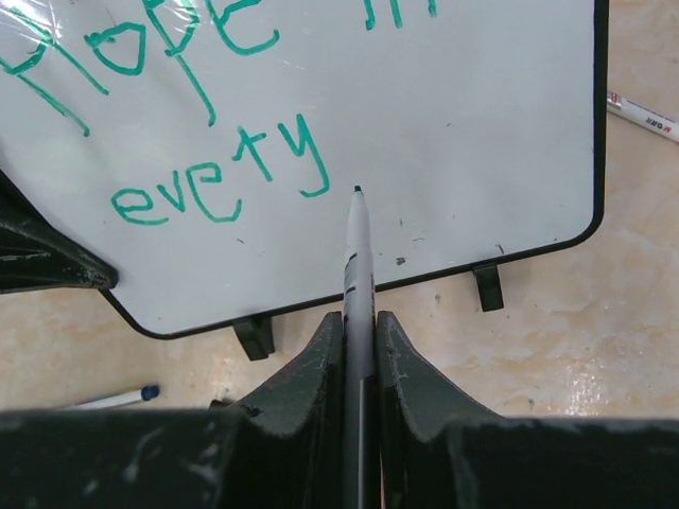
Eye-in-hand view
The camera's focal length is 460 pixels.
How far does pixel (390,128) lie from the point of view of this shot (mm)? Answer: 223 millimetres
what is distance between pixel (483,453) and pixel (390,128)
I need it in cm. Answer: 20.7 centimetres
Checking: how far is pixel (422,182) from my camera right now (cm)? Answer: 24.1 centimetres
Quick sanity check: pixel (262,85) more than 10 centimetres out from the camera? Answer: Yes
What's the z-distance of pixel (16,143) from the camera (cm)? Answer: 23.6 centimetres
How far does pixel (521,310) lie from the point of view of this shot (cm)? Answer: 27.6 centimetres
